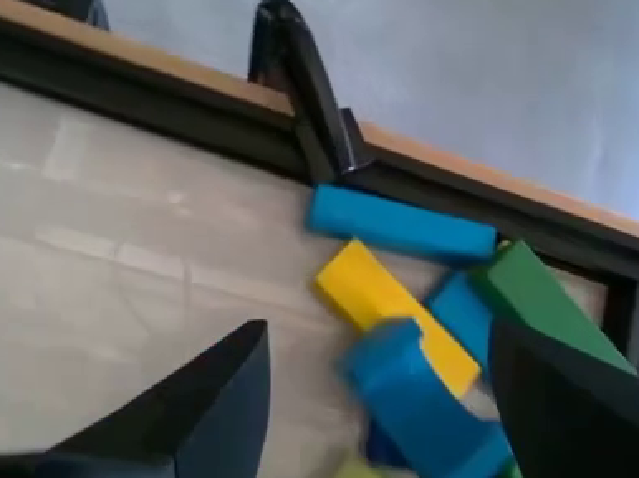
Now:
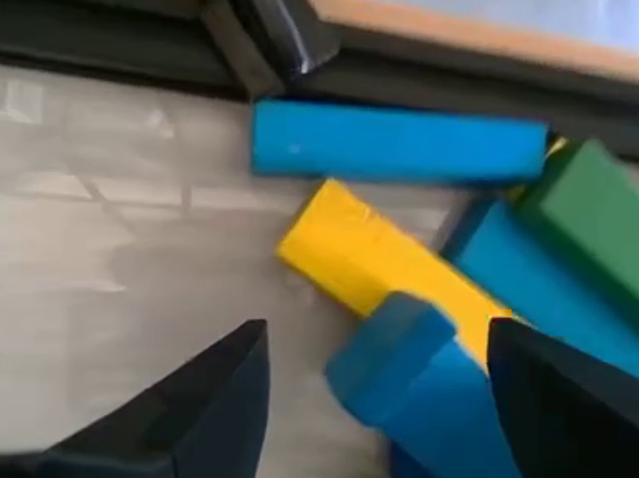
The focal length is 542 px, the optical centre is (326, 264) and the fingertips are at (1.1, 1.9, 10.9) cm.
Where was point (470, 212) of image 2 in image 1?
[442, 278]
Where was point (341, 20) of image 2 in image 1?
[377, 143]
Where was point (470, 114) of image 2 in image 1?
[450, 214]
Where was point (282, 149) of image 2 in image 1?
[330, 214]
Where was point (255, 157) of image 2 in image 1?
[311, 217]
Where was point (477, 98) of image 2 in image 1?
[455, 205]
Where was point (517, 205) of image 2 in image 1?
[472, 276]
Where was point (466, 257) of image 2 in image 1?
[436, 305]
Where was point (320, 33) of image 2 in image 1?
[363, 149]
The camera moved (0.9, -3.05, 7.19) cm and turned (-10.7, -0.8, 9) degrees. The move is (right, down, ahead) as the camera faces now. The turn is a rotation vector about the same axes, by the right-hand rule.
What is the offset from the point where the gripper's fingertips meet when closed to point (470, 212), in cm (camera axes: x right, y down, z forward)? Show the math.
Match in image 1: (442, 278)
Lens distortion: small
With the camera's turn undone = (442, 278) rotated by (10.7, 0.8, -9) degrees = (445, 157)
Parallax in y = 157 - 212 = -55 px
Pixels from centre = 157 - 264 = -107 px
Depth = (focal length × move down - pixels from centre × move ahead) / parallax = (542 × (-3.05) - (-107) × 7.19) / (-55) = (-1653.1 - (-769.33)) / (-55) = -883.77 / (-55) = 16.1 cm
Right of the camera = (x - centre x) × depth / focal length = (470 - 326) × 16.1 / 542 = 4.3 cm
Down from the camera = (y - centre y) × depth / focal length = (212 - 264) × 16.1 / 542 = -1.5 cm
Offset = (right, down, depth) - fingertips = (4.3, -1.5, 16.1) - (1.1, 1.9, 10.9) = (3.2, -3.4, 5.2) cm
Between the fingers? no
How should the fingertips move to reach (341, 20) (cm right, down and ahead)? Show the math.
Match in image 1: (377, 143)
Lens distortion: small
With the camera's turn undone = (377, 143) rotated by (10.7, 0.8, -9) degrees = (359, 23)
Parallax in x = 359 - 341 = 18 px
Pixels from centre = 359 - 326 = 33 px
Depth = (focal length × move right - pixels from centre × move ahead) / parallax = (542 × 0.9 - 33 × 7.19) / 18 = (487.8 - 237.27) / 18 = 250.53 / 18 = 13.9 cm
Right of the camera = (x - centre x) × depth / focal length = (341 - 326) × 13.9 / 542 = 0.4 cm
Down from the camera = (y - centre y) × depth / focal length = (20 - 264) × 13.9 / 542 = -6.3 cm
Offset = (right, down, depth) - fingertips = (0.4, -6.3, 13.9) - (1.1, 1.9, 10.9) = (-0.7, -8.2, 3.0) cm
Between the fingers? no
